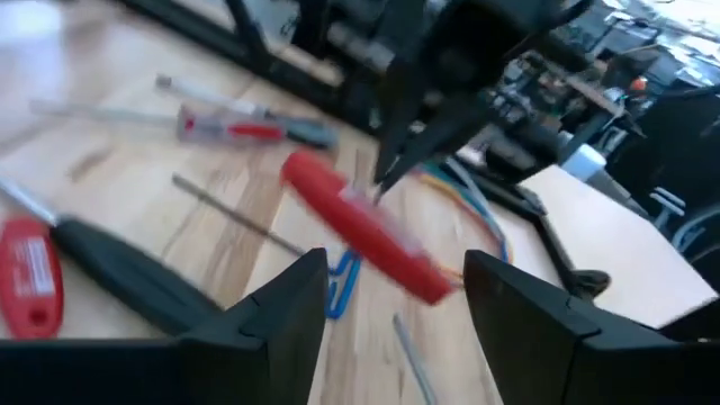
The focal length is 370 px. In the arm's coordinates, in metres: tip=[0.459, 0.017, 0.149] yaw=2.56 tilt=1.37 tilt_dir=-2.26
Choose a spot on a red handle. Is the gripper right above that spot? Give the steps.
Red handle: at (361, 223)
Going straight down, the gripper lands: below the picture
Offset right in the picture ~ -0.012 m
Offset up in the picture ~ 0.015 m
Picture right, in the arm's axes = (cos(yaw), sin(yaw)) = (cos(2.56), sin(2.56)) = (-0.836, 0.549)
Picture up, in the arm's axes = (-sin(yaw), cos(yaw)) = (-0.549, -0.836)
Move = offset right * picture right + offset up * picture up = -0.012 * (-0.836, 0.549) + 0.015 * (-0.549, -0.836) = (0.002, -0.019) m
Target = tip + move = (0.459, 0.017) + (0.002, -0.019) = (0.461, -0.002) m
Length of the move = sqrt(0.002**2 + (-0.019)**2) = 0.019 m
Lined up (within 0.02 m)? 0.019 < 0.02, so yes
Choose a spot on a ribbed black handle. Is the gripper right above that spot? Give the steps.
Ribbed black handle: at (131, 275)
Going straight down, the gripper lands: below the picture
Offset right in the picture ~ -0.091 m
Offset up in the picture ~ 0.064 m
Picture right, in the arm's axes = (cos(yaw), sin(yaw)) = (cos(2.56), sin(2.56)) = (-0.836, 0.549)
Picture up, in the arm's axes = (-sin(yaw), cos(yaw)) = (-0.549, -0.836)
Move = offset right * picture right + offset up * picture up = -0.091 * (-0.836, 0.549) + 0.064 * (-0.549, -0.836) = (0.041, -0.103) m
Target = tip + move = (0.459, 0.017) + (0.041, -0.103) = (0.500, -0.086) m
Length of the move = sqrt(0.041**2 + (-0.103)**2) = 0.111 m
Lined up (within 0.02 m)? 0.111 >= 0.02, so no
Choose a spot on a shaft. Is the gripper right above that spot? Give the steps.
Shaft: at (188, 187)
Going straight down, the gripper lands: below the picture
Offset right in the picture ~ -0.100 m
Offset up in the picture ~ 0.175 m
Picture right, in the arm's axes = (cos(yaw), sin(yaw)) = (cos(2.56), sin(2.56)) = (-0.836, 0.549)
Picture up, in the arm's axes = (-sin(yaw), cos(yaw)) = (-0.549, -0.836)
Move = offset right * picture right + offset up * picture up = -0.100 * (-0.836, 0.549) + 0.175 * (-0.549, -0.836) = (-0.012, -0.201) m
Target = tip + move = (0.459, 0.017) + (-0.012, -0.201) = (0.447, -0.184) m
Length of the move = sqrt((-0.012)**2 + (-0.201)**2) = 0.201 m
Lined up (within 0.02 m)? 0.201 >= 0.02, so no
